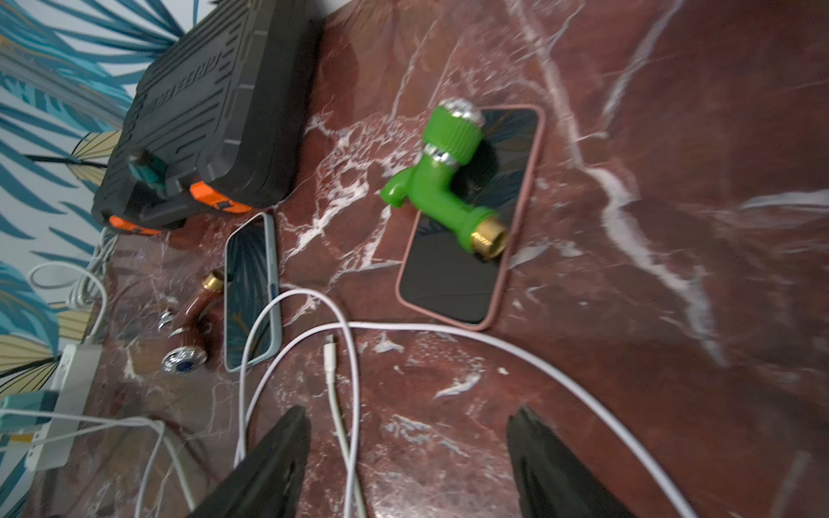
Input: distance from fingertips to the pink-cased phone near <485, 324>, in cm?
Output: 10.0 cm.
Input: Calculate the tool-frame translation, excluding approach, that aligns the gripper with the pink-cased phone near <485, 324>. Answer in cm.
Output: 4.7 cm to the right, 3.0 cm down.
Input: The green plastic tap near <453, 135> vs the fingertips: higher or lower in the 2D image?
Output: Higher.
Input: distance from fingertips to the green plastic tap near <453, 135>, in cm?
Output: 15.8 cm.
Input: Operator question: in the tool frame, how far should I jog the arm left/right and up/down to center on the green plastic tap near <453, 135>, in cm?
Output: 2.8 cm to the right, 6.8 cm up.
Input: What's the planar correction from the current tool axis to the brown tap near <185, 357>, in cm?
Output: 23.1 cm to the left, 13.4 cm down.
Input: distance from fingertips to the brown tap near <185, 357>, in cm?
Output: 31.1 cm.
